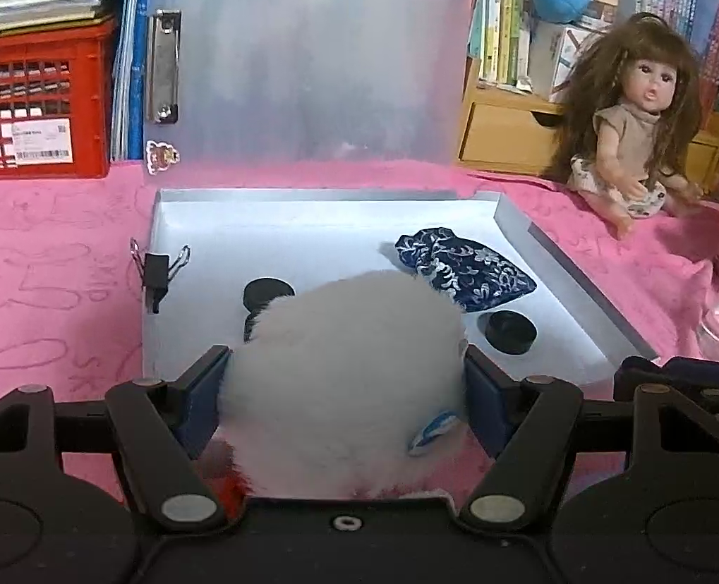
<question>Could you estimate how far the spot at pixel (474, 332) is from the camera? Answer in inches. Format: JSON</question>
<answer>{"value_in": 13.7}</answer>
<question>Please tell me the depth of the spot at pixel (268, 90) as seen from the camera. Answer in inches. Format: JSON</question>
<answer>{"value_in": 18.0}</answer>
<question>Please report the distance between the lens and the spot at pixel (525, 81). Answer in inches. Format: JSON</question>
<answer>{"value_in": 23.7}</answer>
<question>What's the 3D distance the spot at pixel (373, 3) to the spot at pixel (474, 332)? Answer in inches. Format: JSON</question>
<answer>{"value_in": 12.6}</answer>
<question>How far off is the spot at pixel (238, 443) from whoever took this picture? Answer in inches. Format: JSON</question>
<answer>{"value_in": 5.1}</answer>
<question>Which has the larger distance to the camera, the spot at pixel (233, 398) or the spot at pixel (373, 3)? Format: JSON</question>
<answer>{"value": "spot at pixel (373, 3)"}</answer>
